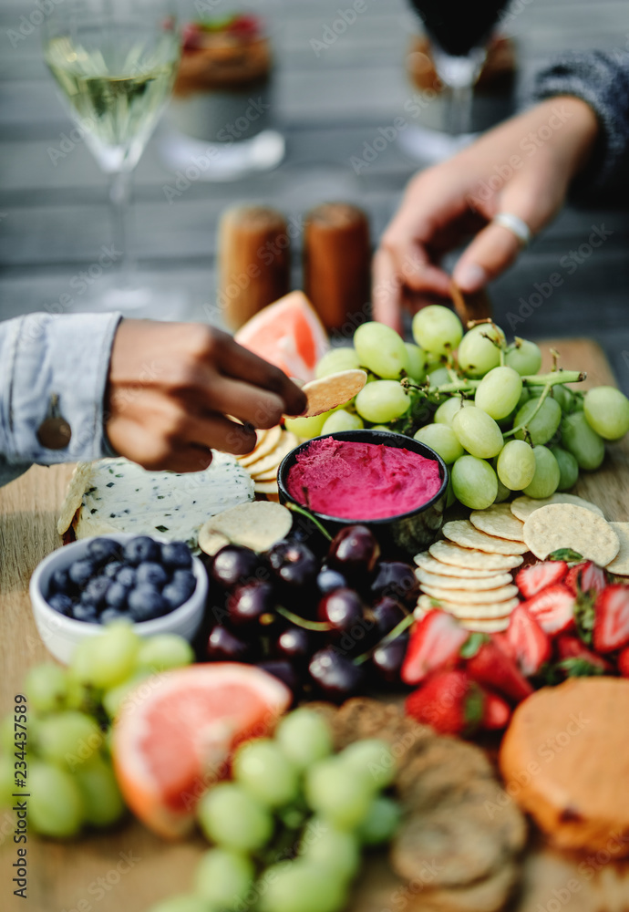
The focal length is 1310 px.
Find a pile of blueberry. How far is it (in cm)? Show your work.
Location: (123, 581)
Edges: (46, 597), (190, 568)
Span in pixels = sqrt((190 - 46)**2 + (597 - 568)**2) = 147 px
Physical span ~ 7.2 cm
Distance = focal length * physical span / span in pixels = 1310 * 7.2 / 147 = 64.2 cm
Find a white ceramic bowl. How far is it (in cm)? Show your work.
Location: (77, 631)
Edges: (31, 602), (204, 606)
Span in pixels = sqrt((204 - 31)**2 + (606 - 602)**2) = 173 px
Physical span ~ 8.4 cm
Distance = focal length * physical span / span in pixels = 1310 * 8.4 / 173 = 63.6 cm
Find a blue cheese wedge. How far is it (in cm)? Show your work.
Location: (150, 499)
Edges: (63, 506), (252, 490)
Span in pixels = sqrt((252 - 63)**2 + (506 - 490)**2) = 190 px
Physical span ~ 10.6 cm
Distance = focal length * physical span / span in pixels = 1310 * 10.6 / 190 = 73.1 cm
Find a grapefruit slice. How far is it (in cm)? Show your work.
Location: (188, 737)
Edges: (126, 801), (255, 668)
Span in pixels = sqrt((255 - 126)**2 + (801 - 668)**2) = 185 px
Physical span ~ 8.0 cm
Distance = focal length * physical span / span in pixels = 1310 * 8.0 / 185 = 56.6 cm
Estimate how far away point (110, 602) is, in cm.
62.6
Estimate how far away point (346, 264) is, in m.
0.97
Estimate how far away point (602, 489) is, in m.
0.79
